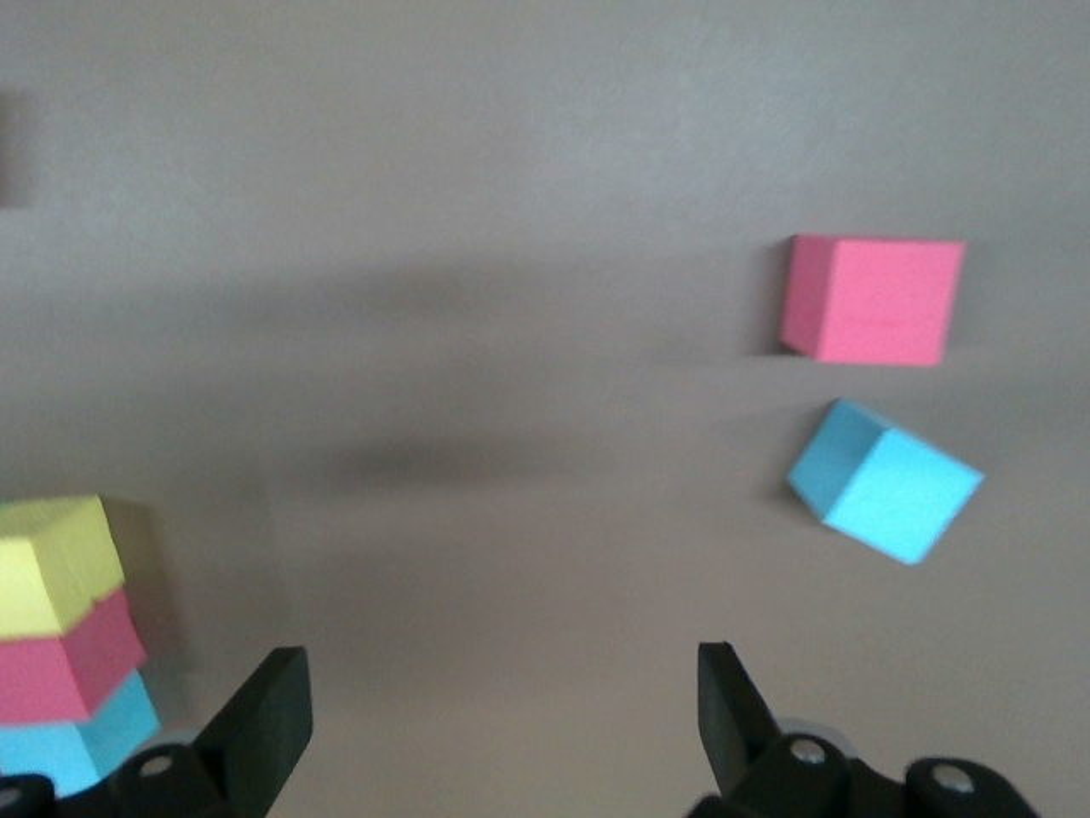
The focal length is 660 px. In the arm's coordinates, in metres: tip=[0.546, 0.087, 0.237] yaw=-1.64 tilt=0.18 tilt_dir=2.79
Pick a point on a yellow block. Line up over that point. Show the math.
Yellow block: at (58, 554)
Spot straight below the gripper: (547, 394)
Gap right in the image ≈ -0.295 m
Gap up in the image ≈ -0.089 m
Image right, in the arm's axes = (cos(yaw), sin(yaw)) = (cos(-1.64), sin(-1.64)) = (-0.069, -0.998)
Image up, in the arm's axes = (-sin(yaw), cos(yaw)) = (0.998, -0.069)
Move = gap right × image right + gap up × image up = -0.295 × (-0.069, -0.998) + (-0.089) × (0.998, -0.069) = (-0.068, 0.301) m
Target = tip + move = (0.546, 0.087) + (-0.068, 0.301) = (0.478, 0.388) m
Distance to move = √((-0.068)² + 0.301²) = 0.309 m
Lined up already (within 0.02 m)? 0.309 ≥ 0.02, so no
